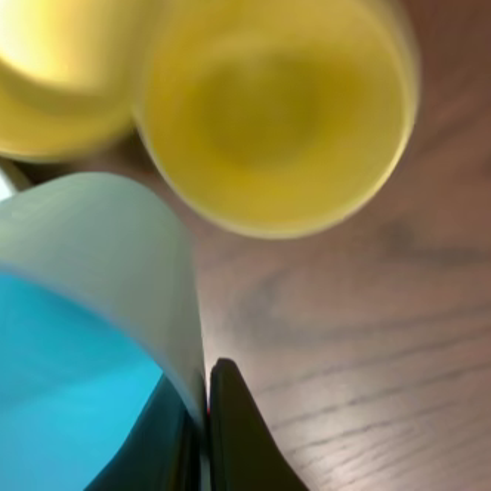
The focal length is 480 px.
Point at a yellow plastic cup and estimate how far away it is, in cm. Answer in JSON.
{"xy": [278, 105], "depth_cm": 21.1}
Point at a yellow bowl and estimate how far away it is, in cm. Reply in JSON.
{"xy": [18, 33], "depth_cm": 22.0}
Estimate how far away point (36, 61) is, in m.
0.222
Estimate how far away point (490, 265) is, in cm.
21.8
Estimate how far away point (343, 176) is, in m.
0.152
